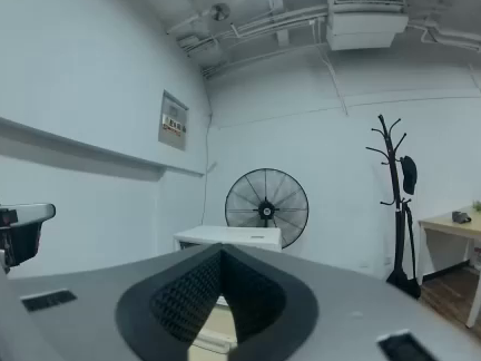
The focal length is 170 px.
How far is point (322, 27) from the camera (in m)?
1.60
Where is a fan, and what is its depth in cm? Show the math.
Position in the image: (266, 198)
Opposite edges: (231, 188), (306, 219)
Size in the image = √((306 − 231)² + (219 − 188)²) = 81 px
Actual size ≈ 75.1 cm
Distance = focal length × actual size ÷ size in the image = 170 × 75.1 ÷ 81 = 157.6 cm
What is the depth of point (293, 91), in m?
1.95
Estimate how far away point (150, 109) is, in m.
1.42
